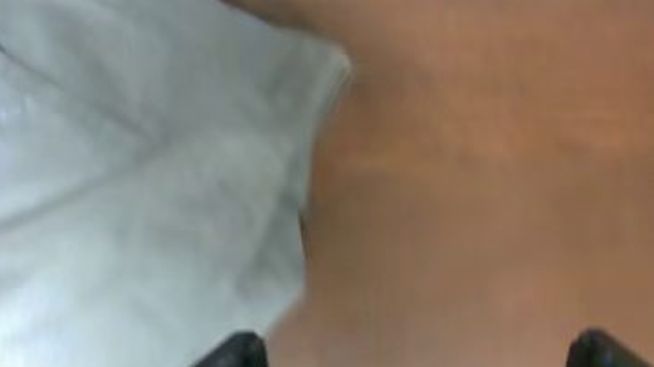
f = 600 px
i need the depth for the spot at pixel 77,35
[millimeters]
352 millimeters
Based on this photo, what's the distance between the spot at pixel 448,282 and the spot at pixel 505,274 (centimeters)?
4.2 centimeters
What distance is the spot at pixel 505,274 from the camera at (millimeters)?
423 millimeters
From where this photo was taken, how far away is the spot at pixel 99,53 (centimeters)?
34.9 centimeters
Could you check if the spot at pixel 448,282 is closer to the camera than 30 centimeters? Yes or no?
No
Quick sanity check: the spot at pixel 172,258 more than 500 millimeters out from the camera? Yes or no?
No
